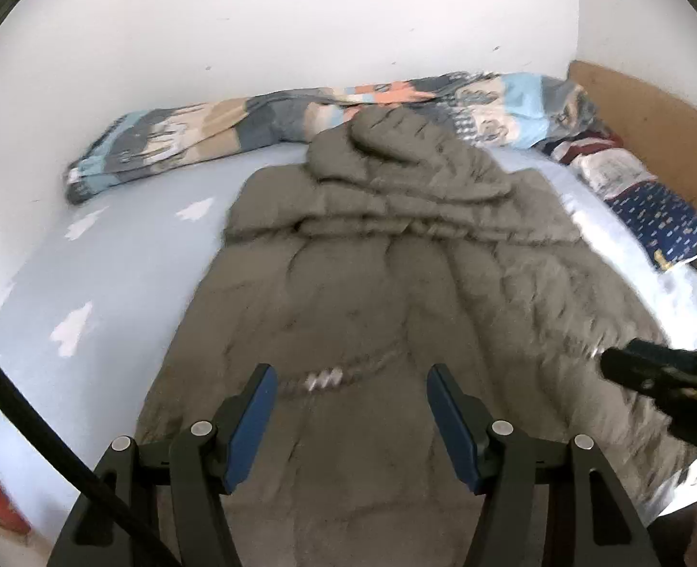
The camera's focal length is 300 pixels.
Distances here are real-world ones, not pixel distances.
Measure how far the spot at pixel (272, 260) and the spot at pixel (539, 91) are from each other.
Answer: 84.4 centimetres
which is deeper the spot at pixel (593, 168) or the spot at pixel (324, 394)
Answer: the spot at pixel (593, 168)
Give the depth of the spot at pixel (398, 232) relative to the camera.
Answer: 31.8 centimetres
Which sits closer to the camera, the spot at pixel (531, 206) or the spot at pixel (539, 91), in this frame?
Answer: the spot at pixel (531, 206)
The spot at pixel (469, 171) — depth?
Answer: 33.9 centimetres
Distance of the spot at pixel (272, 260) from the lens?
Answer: 28.9 centimetres
